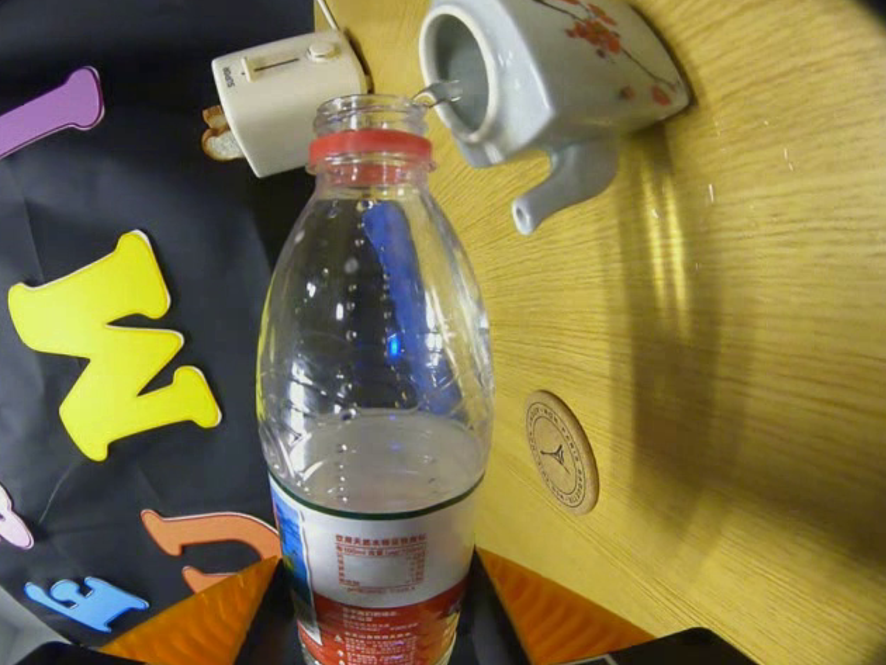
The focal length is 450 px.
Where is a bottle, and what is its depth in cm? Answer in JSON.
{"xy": [374, 331], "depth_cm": 9.4}
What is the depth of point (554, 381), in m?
0.285
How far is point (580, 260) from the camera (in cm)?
20.7
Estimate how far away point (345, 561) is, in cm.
10.4
